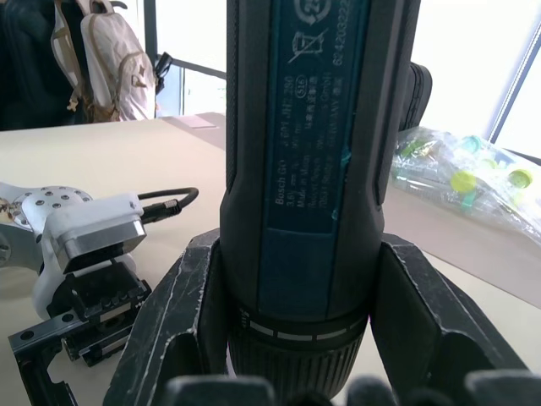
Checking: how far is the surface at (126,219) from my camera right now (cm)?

Around 18.4 centimetres.

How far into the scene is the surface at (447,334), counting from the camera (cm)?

Around 5.6 centimetres.

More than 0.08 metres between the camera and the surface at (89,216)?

yes

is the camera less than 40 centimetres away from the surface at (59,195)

yes

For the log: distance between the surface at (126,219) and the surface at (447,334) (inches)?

Straight line: 6.7 inches.

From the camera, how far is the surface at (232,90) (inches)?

That's 2.5 inches.

